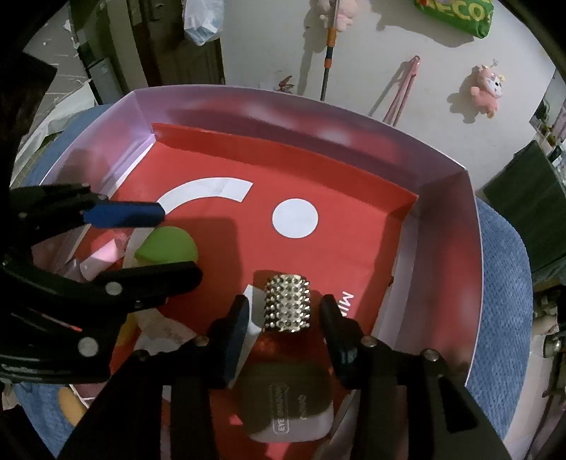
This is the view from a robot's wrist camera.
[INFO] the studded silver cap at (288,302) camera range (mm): 107
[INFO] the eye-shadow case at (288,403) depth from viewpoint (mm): 87
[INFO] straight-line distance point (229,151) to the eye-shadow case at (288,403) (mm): 185
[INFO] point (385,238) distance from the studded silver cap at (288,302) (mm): 85
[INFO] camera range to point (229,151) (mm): 169
